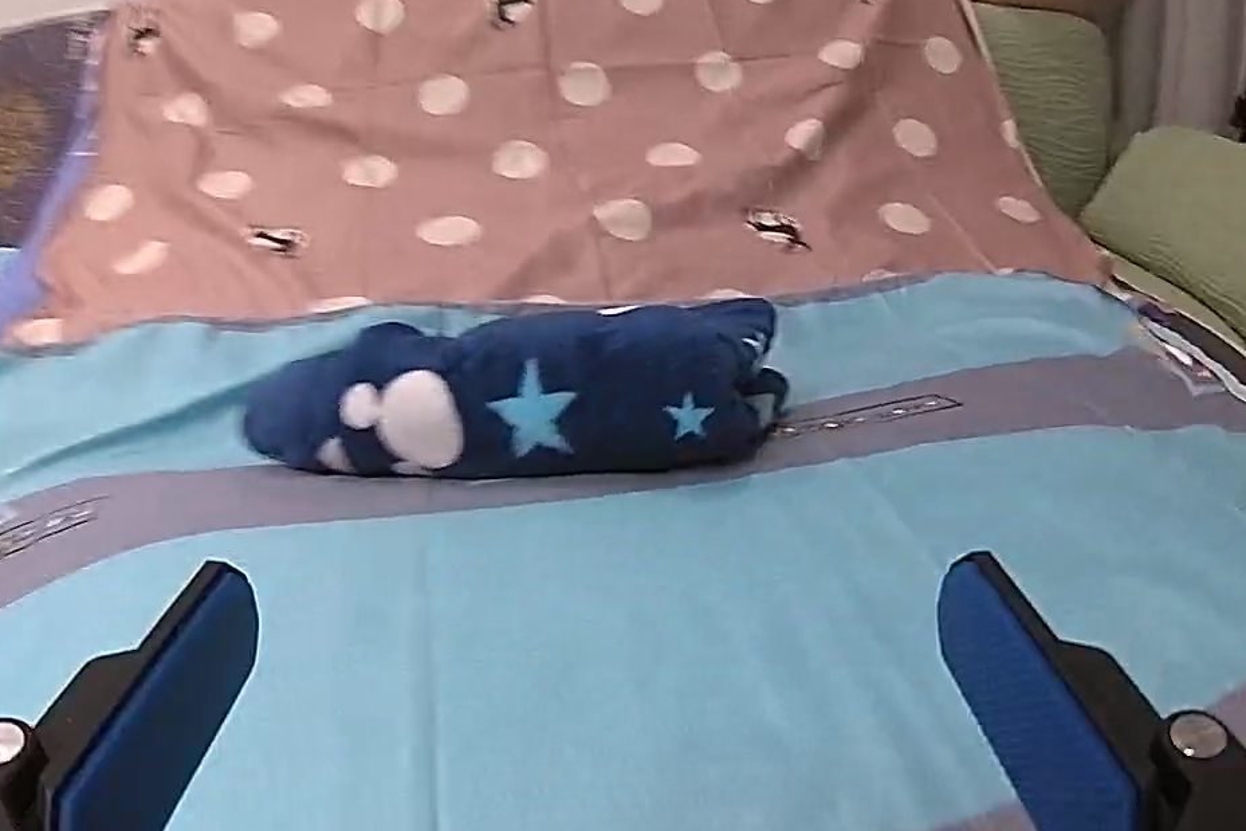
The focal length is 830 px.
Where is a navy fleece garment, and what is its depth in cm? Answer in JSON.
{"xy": [653, 387], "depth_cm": 46.1}
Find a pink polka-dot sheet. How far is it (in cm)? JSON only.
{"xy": [580, 121], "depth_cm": 112.0}
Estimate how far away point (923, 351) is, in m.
0.768
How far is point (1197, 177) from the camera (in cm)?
104.8
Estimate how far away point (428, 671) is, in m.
0.323
